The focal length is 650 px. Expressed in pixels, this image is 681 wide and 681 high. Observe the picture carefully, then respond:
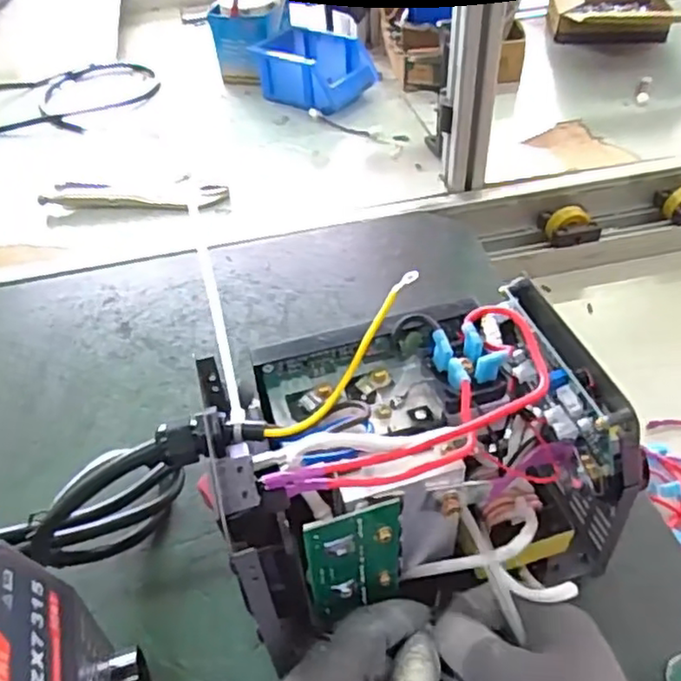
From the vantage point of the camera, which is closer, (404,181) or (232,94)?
(404,181)

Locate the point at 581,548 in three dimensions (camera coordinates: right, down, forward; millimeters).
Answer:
(150, 130, 409)

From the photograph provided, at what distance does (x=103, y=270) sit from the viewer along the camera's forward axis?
26.45 inches

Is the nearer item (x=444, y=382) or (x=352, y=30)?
(x=444, y=382)

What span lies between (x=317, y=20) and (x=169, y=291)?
1.948 ft

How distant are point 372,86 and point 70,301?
0.53 meters

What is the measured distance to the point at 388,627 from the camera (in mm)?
326

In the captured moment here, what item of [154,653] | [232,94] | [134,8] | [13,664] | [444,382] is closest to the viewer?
[13,664]

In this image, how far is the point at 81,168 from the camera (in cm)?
80.5

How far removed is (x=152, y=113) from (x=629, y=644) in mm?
839

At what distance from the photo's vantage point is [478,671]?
0.30 metres

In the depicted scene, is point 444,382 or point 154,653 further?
point 154,653

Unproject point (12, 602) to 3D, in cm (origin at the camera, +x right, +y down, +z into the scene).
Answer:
(-13.0, 10.4, 25.6)

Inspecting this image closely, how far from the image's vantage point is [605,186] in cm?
76.7

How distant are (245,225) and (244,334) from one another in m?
0.18

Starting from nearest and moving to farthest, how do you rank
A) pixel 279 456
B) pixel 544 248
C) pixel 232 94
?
pixel 279 456 < pixel 544 248 < pixel 232 94

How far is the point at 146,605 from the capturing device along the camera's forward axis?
0.41 meters

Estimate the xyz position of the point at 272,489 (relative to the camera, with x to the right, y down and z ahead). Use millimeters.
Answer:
(-30, 66, 287)

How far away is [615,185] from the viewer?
2.540 ft

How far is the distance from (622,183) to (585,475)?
54.2 cm

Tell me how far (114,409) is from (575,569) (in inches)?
14.31

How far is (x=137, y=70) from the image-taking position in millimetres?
1010

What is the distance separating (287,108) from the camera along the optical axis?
2.940 feet
